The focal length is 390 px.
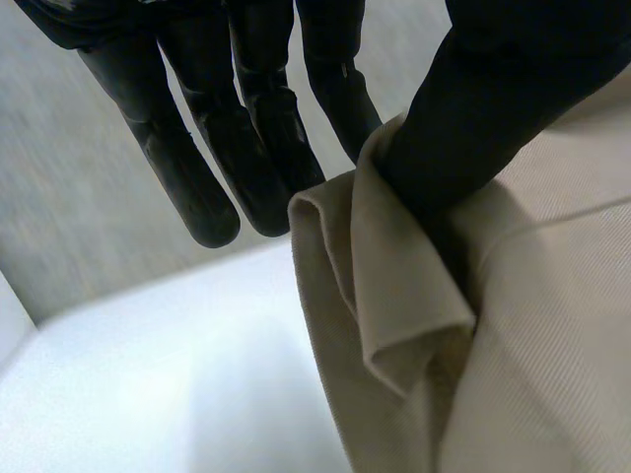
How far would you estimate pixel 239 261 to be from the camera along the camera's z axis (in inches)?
24.67

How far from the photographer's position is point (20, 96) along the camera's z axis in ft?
1.663

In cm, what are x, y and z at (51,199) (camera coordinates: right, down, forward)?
(-38.3, -5.8, 55.5)

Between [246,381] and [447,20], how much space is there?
24.22 inches

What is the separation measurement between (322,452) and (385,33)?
583mm

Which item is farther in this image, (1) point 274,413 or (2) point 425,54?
(2) point 425,54

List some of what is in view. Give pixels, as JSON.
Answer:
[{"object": "shorts", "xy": [533, 334]}]

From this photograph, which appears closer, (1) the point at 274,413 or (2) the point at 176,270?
(1) the point at 274,413

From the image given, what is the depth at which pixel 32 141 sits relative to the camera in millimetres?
526

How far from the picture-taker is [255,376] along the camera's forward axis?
369 mm

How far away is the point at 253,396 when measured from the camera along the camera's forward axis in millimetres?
345

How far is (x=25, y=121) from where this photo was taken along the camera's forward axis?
1.697 ft

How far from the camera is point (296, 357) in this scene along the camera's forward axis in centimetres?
37.9

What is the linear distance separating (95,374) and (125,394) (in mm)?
74

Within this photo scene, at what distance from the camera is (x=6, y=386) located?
46.1 cm

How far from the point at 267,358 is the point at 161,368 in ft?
0.409

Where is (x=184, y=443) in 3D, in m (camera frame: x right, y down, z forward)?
(-0.108, 0.168, 0.316)

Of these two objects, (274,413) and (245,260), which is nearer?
(274,413)
